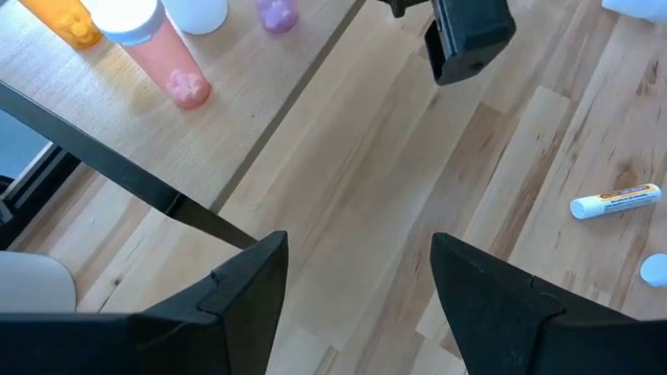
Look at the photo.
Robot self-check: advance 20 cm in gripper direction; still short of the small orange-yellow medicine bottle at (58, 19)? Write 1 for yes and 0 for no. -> 0
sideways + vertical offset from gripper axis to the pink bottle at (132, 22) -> The gripper should go 89 mm to the left and 72 mm up.
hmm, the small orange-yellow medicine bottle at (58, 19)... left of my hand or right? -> Left, I think.
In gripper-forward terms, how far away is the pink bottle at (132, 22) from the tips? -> Estimated 47 mm.
